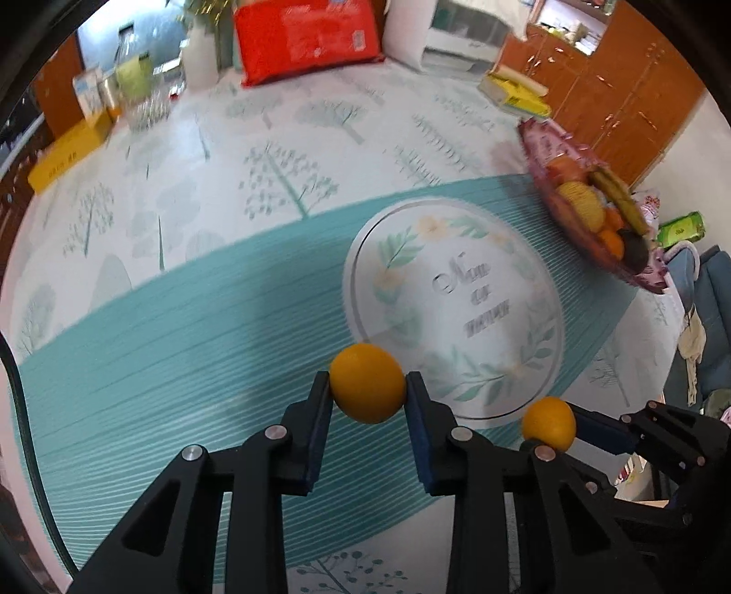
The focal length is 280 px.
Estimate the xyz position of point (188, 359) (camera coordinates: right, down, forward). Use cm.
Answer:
(-11.8, 3.4, 16.2)

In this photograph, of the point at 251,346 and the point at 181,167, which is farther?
the point at 181,167

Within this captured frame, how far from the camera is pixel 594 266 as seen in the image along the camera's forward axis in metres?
0.262

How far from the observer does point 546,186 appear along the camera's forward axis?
0.206m

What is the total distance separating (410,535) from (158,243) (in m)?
0.297

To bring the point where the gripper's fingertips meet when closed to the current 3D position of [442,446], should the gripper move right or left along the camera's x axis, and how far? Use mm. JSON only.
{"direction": "right", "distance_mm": 23}

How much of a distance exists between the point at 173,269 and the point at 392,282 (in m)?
0.174

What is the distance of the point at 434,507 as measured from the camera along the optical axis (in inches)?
5.73

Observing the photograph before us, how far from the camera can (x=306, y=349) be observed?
17.8 centimetres

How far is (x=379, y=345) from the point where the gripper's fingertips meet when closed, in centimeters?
5.7

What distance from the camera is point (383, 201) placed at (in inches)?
9.41

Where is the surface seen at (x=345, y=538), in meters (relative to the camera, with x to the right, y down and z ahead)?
(-0.011, 0.141, 0.131)

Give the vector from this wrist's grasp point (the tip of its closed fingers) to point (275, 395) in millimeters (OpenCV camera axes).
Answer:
(-55, 18, 32)

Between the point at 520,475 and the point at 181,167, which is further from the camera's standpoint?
the point at 181,167

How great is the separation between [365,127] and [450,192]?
138 millimetres

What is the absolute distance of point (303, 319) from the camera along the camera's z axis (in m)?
0.185

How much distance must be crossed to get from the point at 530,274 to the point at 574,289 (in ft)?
0.219

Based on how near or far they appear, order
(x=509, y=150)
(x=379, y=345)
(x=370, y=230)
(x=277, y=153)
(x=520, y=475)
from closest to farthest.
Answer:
(x=520, y=475)
(x=379, y=345)
(x=370, y=230)
(x=277, y=153)
(x=509, y=150)

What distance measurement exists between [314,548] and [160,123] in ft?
1.756

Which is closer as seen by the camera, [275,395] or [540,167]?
[275,395]

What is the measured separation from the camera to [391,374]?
4.38 inches

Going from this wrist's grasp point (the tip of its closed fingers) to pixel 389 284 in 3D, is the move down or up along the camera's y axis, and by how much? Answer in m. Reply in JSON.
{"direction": "up", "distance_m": 0.054}

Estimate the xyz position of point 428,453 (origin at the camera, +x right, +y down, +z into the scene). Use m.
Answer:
(0.019, 0.042, 0.073)

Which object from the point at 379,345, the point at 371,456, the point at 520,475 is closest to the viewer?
the point at 520,475

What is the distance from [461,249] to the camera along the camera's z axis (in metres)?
0.230

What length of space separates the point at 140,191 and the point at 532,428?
1.293 ft

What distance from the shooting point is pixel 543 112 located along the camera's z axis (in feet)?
1.303
